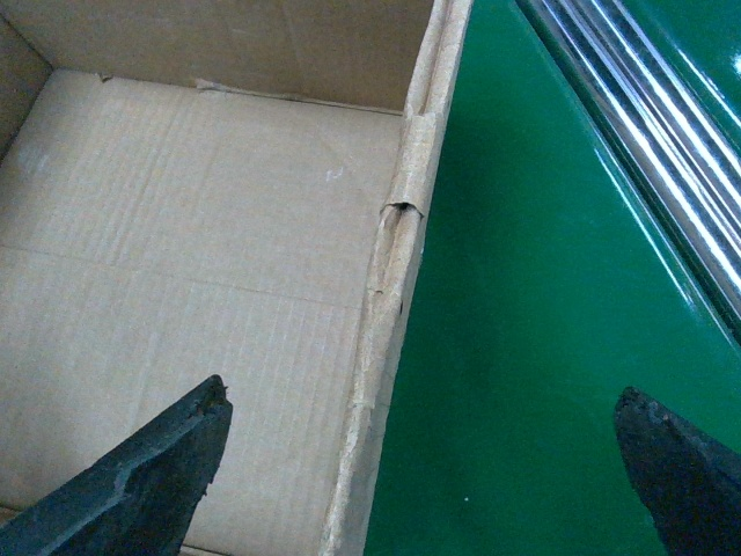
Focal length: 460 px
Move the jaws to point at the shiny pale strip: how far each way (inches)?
7.6 right, then 0.6 up
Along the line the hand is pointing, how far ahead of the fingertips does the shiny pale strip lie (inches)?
11.9
